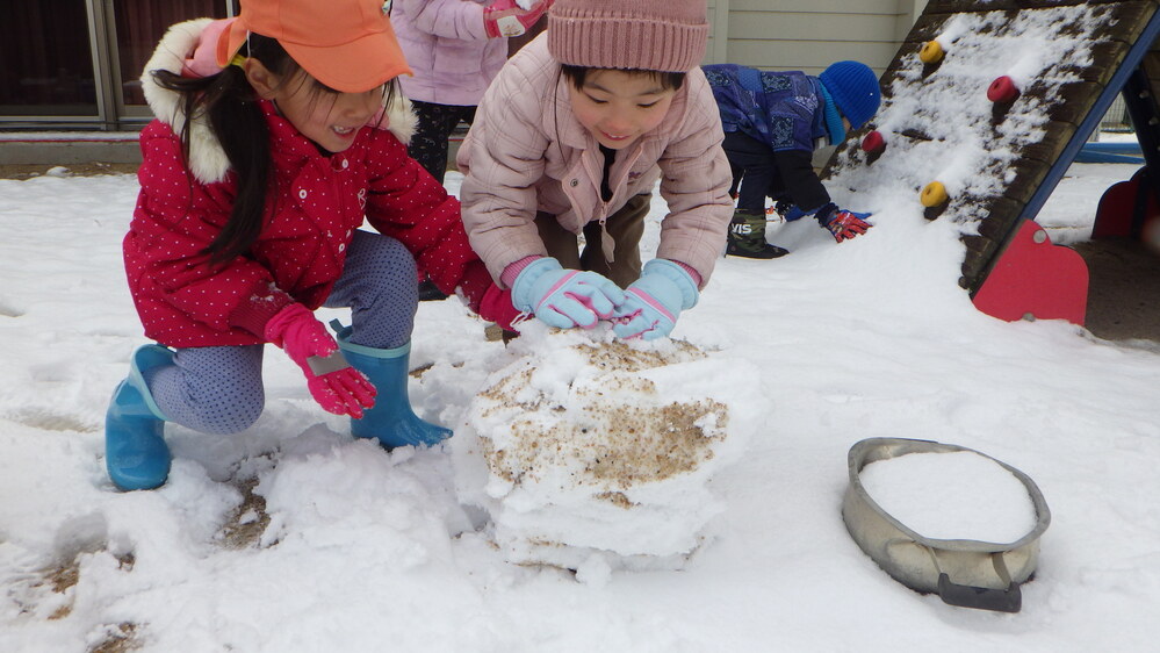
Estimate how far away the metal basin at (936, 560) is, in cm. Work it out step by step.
Opposite edges: (842, 494), (1040, 550)
Physical span: about 30.9 cm
Span in pixels = sqrt((1040 - 842)^2 + (550 - 494)^2) = 206 px
Focal length: about 850 px
Depth = focal length * physical span / span in pixels = 850 * 30.9 / 206 = 127.5 cm
